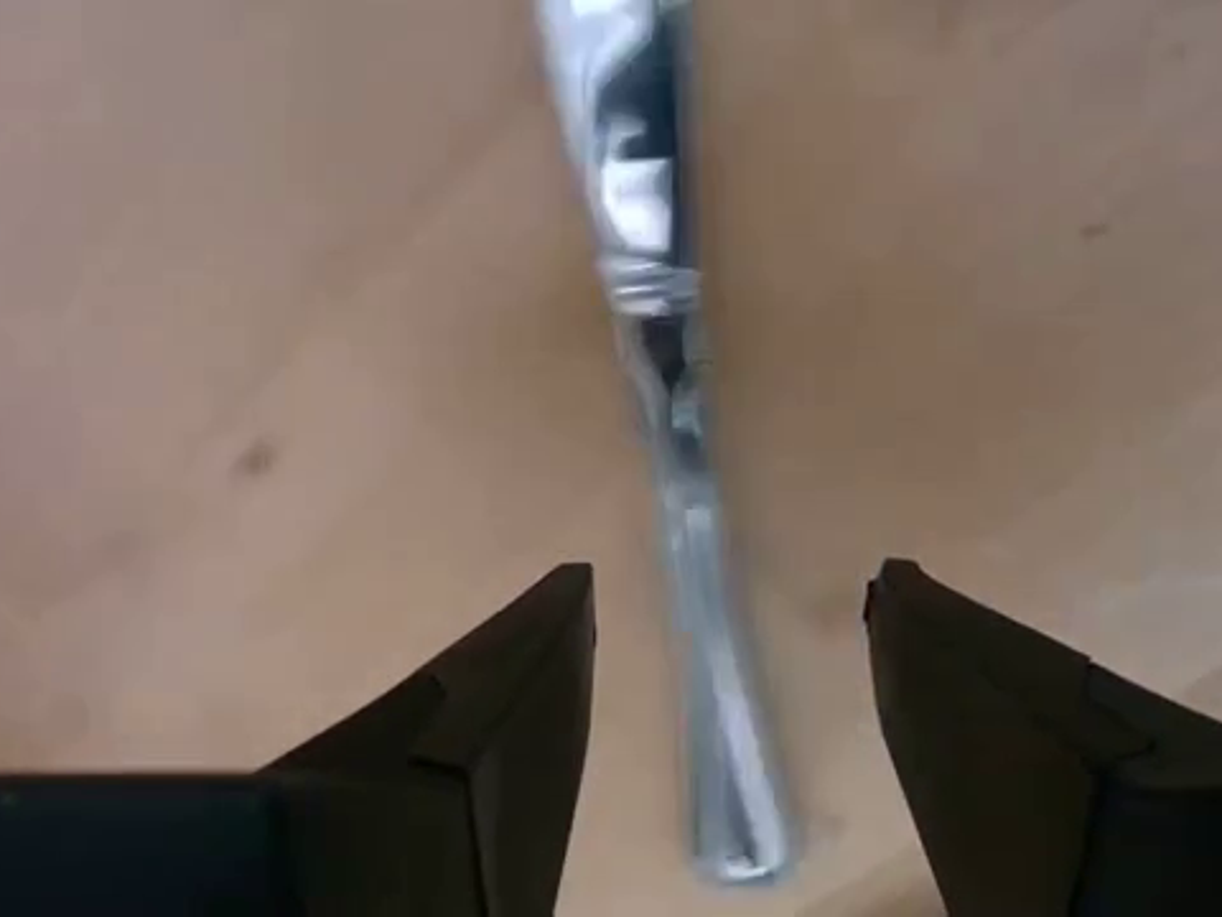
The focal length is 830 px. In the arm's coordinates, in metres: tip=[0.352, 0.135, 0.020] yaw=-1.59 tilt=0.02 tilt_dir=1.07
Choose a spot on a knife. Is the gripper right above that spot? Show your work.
Knife: at (665, 406)
Going straight down, the gripper lands at: (724, 537)
Error right in the picture ≈ -0.009 m
Error up in the picture ≈ 0.022 m
Picture right, in the arm's axes = (cos(yaw), sin(yaw)) = (cos(-1.59), sin(-1.59)) = (-0.019, -1.000)
Picture up, in the arm's axes = (-sin(yaw), cos(yaw)) = (1.000, -0.019)
Move = error right * picture right + error up * picture up = -0.009 * (-0.019, -1.000) + 0.022 * (1.000, -0.019) = (0.022, 0.009) m
New position = tip + move = (0.352, 0.135) + (0.022, 0.009) = (0.374, 0.144) m
Length of the move = sqrt(0.022^2 + 0.009^2) = 0.024 m
Lined up (within 0.02 m)? 0.024 >= 0.02, so no
